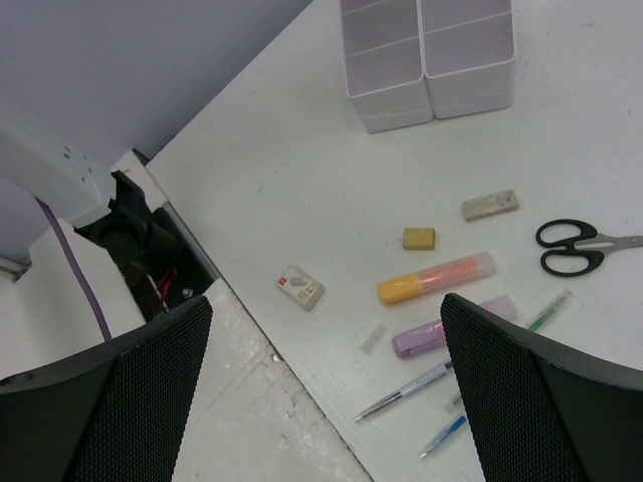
Counting everything to the gripper's left as seen by the camera, is the pink-purple highlighter at [423, 338] one of the things counted? no
Of right or left, which half of the picture contains the pink-purple highlighter at [423, 338]? right
